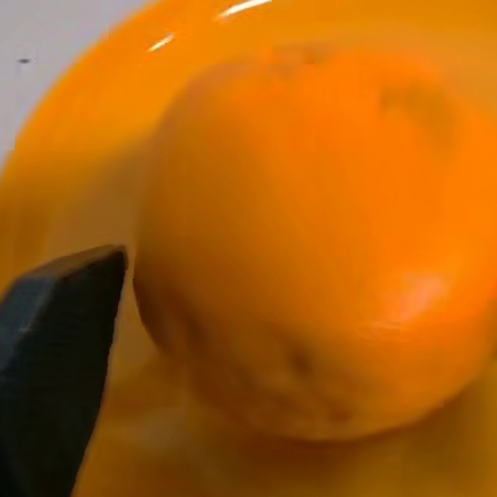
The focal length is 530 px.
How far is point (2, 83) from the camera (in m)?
0.187
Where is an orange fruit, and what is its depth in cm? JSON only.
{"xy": [332, 241], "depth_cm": 7.2}
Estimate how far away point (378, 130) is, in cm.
8.1
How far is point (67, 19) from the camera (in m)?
0.207
